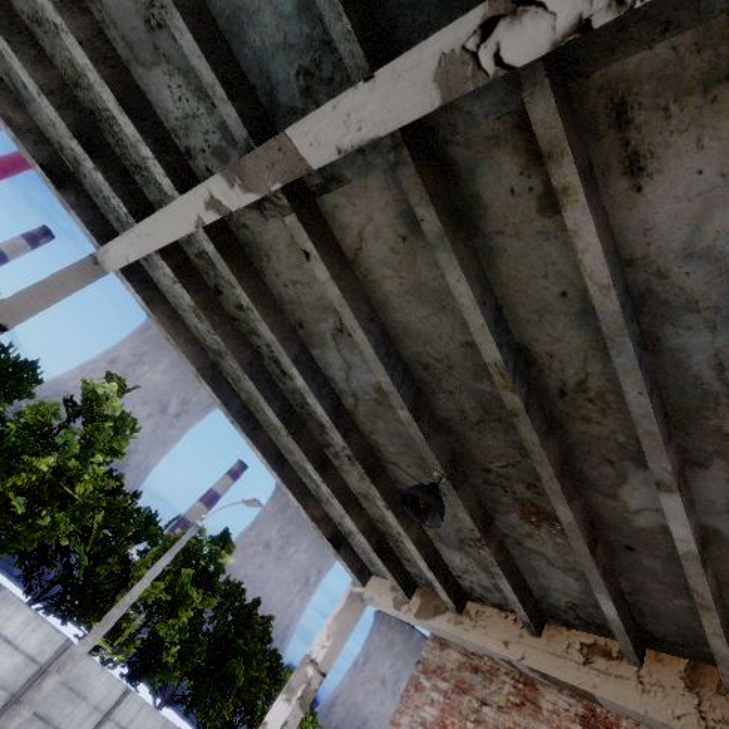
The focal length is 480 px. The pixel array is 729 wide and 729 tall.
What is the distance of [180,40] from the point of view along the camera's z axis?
139 inches

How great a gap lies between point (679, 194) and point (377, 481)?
479 cm

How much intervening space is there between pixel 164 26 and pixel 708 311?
187 inches

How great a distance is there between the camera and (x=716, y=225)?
272cm

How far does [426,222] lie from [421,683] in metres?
7.52

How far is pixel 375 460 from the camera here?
6380 millimetres

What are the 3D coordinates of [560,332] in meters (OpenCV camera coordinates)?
(1.60, -0.27, 3.77)

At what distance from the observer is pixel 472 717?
7.10 meters

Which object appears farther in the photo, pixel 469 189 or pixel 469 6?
pixel 469 189

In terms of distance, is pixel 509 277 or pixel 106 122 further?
pixel 106 122

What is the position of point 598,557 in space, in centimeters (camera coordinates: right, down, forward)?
(250, 203, 506)

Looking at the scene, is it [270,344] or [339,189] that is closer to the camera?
[339,189]

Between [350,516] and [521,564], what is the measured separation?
99.0 inches

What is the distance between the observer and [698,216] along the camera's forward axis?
2.74m

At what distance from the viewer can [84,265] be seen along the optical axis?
19.5ft

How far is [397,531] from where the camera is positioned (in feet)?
22.4

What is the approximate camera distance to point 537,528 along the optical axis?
561 centimetres

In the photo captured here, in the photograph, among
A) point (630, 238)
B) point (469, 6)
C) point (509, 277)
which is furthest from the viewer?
point (509, 277)

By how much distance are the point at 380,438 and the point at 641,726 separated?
4.80m

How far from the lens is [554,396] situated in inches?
166

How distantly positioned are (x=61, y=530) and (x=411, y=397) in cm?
2193

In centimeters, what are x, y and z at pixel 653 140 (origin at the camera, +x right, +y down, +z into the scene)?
(170, -132, 261)

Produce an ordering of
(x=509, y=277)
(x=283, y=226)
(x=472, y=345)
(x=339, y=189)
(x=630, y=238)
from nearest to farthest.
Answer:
(x=630, y=238) < (x=509, y=277) < (x=339, y=189) < (x=472, y=345) < (x=283, y=226)
